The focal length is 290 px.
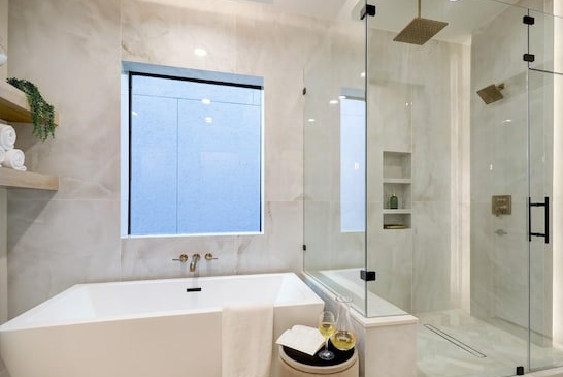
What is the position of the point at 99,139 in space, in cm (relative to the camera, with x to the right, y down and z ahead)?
(-140, -37, 238)

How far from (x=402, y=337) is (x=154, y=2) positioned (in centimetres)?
301

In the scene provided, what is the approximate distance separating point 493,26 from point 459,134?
85 centimetres

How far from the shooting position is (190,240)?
2.51 metres

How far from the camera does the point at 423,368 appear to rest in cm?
182

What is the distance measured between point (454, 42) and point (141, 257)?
3.11 metres

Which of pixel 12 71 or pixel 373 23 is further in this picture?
pixel 12 71

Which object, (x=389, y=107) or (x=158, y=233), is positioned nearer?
(x=389, y=107)

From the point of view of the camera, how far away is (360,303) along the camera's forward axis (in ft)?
5.65

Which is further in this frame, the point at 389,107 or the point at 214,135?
the point at 214,135

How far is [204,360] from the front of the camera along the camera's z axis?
66.9 inches

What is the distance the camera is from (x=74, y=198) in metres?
2.33

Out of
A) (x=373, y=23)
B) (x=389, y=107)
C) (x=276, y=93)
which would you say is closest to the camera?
(x=373, y=23)

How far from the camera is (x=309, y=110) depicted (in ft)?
8.63

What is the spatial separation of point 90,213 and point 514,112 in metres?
3.47

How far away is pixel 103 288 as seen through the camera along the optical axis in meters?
2.23

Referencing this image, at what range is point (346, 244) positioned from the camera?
2.01 m

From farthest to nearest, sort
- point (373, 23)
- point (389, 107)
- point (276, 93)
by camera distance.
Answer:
point (276, 93), point (389, 107), point (373, 23)

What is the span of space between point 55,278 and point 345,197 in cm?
224

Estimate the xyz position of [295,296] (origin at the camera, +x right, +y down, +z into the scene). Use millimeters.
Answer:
(107, 799, 2140)

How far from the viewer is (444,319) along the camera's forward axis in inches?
94.6

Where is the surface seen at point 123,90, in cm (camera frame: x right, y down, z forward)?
(-136, -84, 267)

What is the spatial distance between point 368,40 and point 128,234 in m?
2.39
